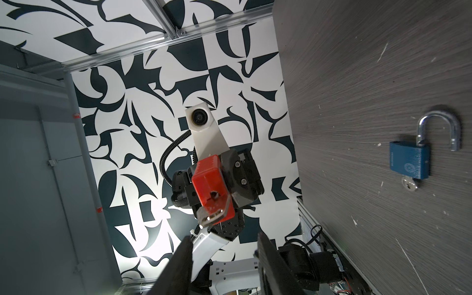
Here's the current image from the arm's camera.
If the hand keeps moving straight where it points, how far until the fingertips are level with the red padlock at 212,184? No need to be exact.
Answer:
Around 33 mm
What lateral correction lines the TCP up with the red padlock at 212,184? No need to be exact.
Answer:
8 mm to the left
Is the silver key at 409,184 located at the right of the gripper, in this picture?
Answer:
Yes
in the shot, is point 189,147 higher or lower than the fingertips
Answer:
Higher
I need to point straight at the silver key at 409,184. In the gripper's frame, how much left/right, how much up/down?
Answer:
226 mm to the right; 38 mm down
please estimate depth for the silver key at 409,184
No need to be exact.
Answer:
Around 200 mm
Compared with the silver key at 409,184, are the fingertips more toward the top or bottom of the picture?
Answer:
Bottom
